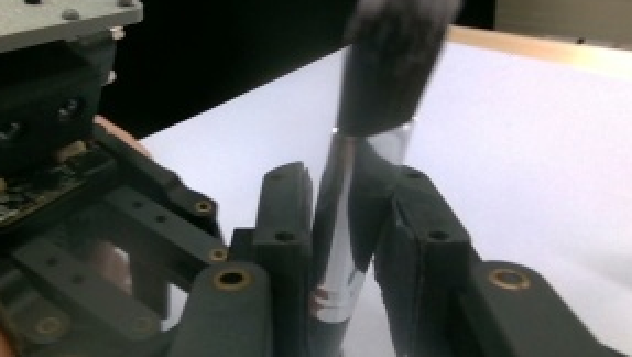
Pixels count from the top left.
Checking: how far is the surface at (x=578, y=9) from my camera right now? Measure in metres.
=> 1.458 metres
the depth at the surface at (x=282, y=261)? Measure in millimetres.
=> 73 millimetres
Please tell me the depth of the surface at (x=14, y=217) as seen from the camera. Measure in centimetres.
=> 13.0 centimetres
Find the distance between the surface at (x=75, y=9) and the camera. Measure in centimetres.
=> 12.2 centimetres
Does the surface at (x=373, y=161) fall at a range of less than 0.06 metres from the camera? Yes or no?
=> no
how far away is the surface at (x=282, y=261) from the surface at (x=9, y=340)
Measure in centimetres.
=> 9.2 centimetres
